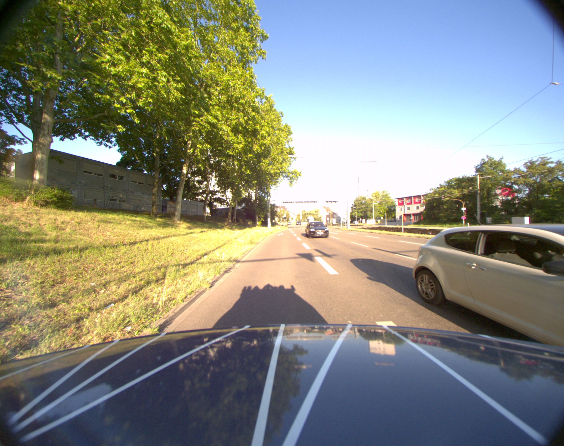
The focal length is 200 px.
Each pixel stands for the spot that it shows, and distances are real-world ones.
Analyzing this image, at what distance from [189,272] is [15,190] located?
9.35 meters

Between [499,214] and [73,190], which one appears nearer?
[73,190]

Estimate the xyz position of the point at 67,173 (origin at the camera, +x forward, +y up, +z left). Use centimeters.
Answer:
(2058, 536, 2239)

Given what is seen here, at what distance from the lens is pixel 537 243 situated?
7.63 ft

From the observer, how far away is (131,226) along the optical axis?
12.0 metres

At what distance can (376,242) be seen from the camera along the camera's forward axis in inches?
588

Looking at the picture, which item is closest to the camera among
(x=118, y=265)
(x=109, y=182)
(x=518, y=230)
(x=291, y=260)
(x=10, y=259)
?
(x=10, y=259)

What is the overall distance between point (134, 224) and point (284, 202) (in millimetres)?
30105

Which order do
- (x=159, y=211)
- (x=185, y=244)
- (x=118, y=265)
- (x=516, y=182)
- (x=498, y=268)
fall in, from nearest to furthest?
(x=498, y=268) < (x=118, y=265) < (x=185, y=244) < (x=159, y=211) < (x=516, y=182)

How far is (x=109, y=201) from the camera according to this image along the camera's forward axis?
79.5 feet

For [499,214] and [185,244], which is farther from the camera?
[499,214]

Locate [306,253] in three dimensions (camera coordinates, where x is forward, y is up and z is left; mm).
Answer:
(10966, -1545, -1305)

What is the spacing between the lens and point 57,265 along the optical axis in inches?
202

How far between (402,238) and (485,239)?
56.0 ft

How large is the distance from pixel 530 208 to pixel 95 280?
2436 inches

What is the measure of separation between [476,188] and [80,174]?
2787 inches

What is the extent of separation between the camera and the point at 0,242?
5.38m

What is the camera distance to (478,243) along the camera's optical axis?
113 inches

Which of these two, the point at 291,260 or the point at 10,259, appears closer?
the point at 10,259

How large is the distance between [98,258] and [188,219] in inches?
1078

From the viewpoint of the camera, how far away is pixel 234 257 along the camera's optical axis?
952 centimetres

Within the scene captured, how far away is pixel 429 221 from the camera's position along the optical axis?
54659 millimetres

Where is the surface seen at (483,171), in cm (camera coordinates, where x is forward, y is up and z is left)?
(4229, 1143, -4269)
